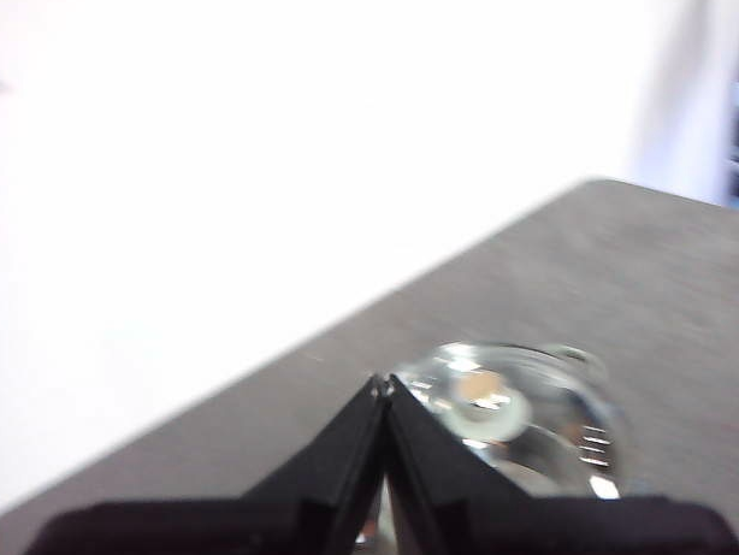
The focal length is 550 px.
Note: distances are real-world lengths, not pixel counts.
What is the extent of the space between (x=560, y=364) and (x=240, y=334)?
494mm

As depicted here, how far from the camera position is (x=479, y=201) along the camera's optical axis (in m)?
1.07

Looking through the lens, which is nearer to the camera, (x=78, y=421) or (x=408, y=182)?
(x=78, y=421)

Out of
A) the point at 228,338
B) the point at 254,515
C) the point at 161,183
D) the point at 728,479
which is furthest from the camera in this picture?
the point at 228,338

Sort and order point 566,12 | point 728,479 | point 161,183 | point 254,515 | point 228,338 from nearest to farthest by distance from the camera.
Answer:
point 254,515
point 728,479
point 161,183
point 228,338
point 566,12

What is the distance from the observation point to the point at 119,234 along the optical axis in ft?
2.24

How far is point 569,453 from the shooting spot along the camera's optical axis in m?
0.55

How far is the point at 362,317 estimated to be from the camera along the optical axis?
890mm

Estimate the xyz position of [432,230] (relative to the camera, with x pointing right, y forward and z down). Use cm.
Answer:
(11.8, 101.9, -8.8)

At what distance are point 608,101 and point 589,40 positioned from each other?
167 millimetres

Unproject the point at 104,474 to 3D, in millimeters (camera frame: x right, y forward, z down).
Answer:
(-346, 724, 258)

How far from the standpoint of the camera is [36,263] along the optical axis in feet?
2.10

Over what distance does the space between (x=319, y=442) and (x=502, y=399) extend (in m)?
0.39

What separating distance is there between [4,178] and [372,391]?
61.8 cm

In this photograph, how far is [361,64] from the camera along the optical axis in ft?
2.62

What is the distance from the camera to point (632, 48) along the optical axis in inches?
46.18

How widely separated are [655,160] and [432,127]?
30.69 inches

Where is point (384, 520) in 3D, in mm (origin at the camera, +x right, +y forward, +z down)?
(12, 449, 200)

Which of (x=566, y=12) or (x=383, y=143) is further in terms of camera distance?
(x=566, y=12)

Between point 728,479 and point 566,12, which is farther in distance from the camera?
point 566,12

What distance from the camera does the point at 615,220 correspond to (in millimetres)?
976

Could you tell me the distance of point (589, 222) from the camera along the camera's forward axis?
991 millimetres

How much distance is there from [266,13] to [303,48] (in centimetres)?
6.7
